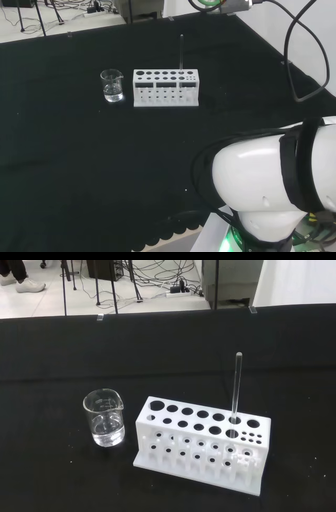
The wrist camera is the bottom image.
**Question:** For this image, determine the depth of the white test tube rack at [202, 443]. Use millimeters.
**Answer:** roughly 546 mm

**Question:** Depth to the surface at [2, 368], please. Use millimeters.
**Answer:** roughly 851 mm

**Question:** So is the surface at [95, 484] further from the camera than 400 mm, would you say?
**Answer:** yep

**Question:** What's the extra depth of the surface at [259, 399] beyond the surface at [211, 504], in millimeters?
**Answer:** roughly 190 mm

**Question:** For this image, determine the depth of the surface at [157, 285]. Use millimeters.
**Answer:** roughly 3120 mm

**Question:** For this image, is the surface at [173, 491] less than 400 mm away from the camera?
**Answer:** nope

